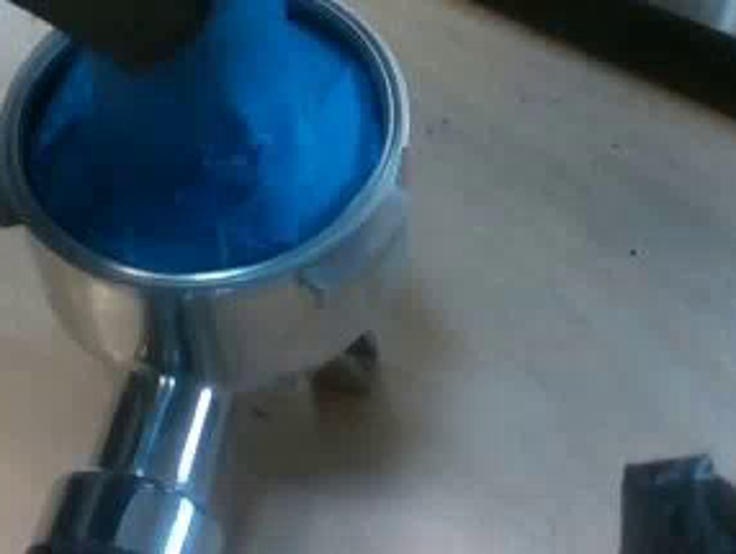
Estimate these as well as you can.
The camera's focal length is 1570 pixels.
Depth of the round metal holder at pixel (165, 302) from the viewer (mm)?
About 212 millimetres.
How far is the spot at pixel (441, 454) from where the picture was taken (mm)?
About 267 millimetres.
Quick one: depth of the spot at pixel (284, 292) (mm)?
About 214 millimetres.
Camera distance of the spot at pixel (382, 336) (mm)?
About 283 millimetres.
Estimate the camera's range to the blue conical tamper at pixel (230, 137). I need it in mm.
About 208 millimetres.
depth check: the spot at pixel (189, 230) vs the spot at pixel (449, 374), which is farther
The spot at pixel (449, 374).
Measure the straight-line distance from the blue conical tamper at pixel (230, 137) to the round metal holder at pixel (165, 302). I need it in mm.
About 24 millimetres.
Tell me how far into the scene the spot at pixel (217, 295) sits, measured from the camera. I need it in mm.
About 212 millimetres.
